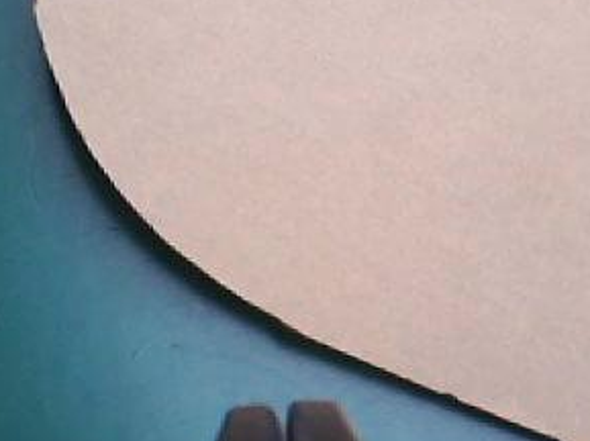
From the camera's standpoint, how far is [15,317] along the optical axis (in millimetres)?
209

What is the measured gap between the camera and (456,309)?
0.224 metres

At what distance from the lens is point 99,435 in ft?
0.668

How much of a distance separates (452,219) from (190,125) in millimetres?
63

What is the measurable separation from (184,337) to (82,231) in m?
0.032

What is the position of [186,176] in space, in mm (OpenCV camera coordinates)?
(-24, -10, 223)

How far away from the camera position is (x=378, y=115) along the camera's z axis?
236 mm

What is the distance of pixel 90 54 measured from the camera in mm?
229

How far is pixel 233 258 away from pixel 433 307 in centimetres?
4.5

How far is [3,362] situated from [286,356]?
59 mm

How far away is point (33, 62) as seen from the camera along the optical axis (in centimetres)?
22.7

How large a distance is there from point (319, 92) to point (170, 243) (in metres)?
0.051

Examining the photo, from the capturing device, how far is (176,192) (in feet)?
0.728

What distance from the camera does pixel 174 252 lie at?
0.717 ft

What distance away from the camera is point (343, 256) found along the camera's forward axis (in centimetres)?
22.4

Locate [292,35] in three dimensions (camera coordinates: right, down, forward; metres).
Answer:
(-0.001, -0.044, 0.239)

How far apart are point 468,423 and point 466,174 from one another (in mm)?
57

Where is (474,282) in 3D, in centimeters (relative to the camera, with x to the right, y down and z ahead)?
(4.0, 1.4, 22.7)
